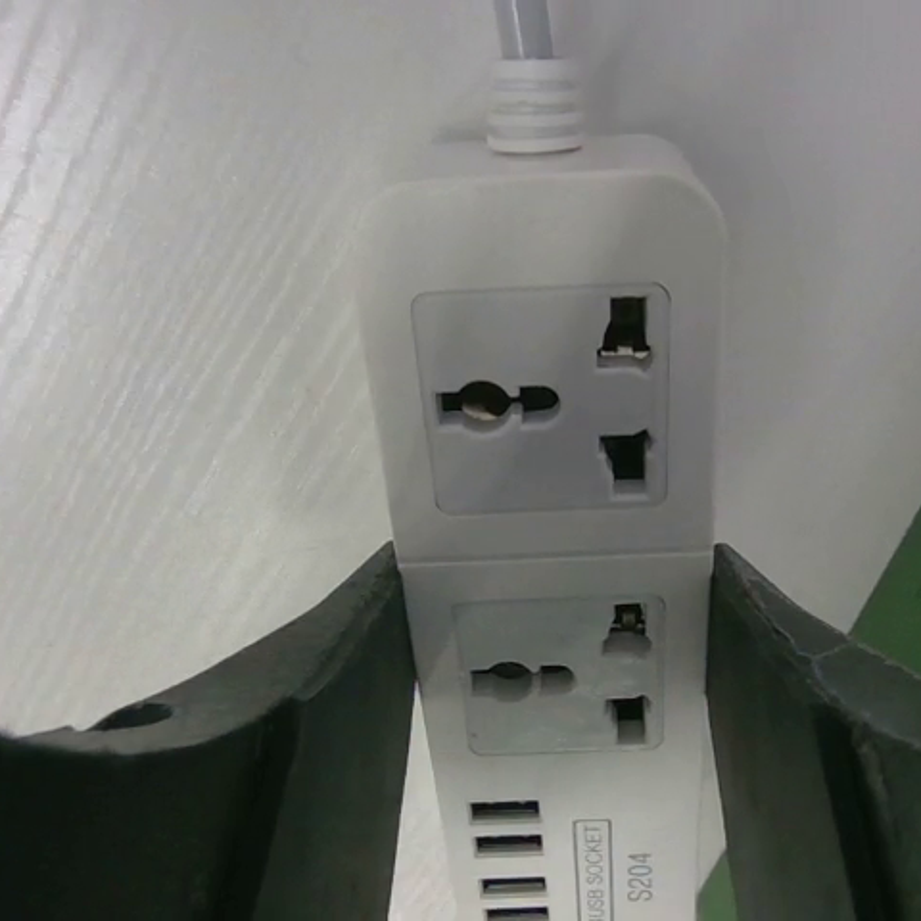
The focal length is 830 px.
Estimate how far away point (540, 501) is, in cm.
12.1
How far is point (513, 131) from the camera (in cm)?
11.2
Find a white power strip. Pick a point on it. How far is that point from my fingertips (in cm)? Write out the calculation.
Where the fingertips would meet: pixel (560, 557), depth: about 15.0 cm
White power strip: pixel (536, 259), depth: about 10.5 cm
Forward = object depth - fingertip depth = 10.5 - 15.0 = -4.5 cm
Right of the fingertips: about -0.3 cm
Down from the fingertips: about -4.2 cm
Straight-line distance = sqrt(forward^2 + right^2 + down^2) = sqrt((-4.5)^2 + (-0.3)^2 + (-4.2)^2) = 6.2 cm
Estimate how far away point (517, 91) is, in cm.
11.4
